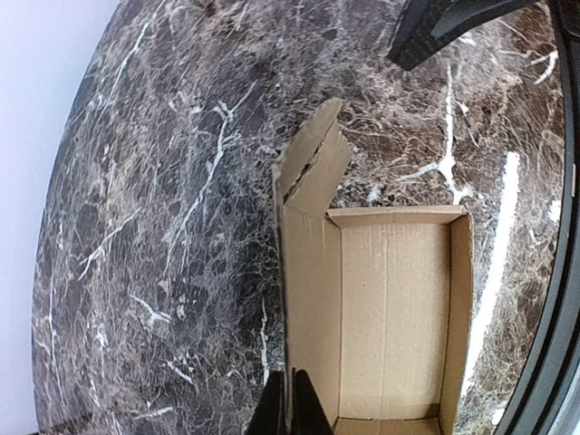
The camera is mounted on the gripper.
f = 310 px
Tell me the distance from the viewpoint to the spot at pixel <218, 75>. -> From the look of it, the spot at pixel <218, 75> is 33 cm from the camera.
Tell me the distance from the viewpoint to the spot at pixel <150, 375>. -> From the look of it, the spot at pixel <150, 375> is 32 cm from the camera.
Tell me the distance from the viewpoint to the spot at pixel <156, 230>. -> From the look of it, the spot at pixel <156, 230> is 33 cm from the camera.
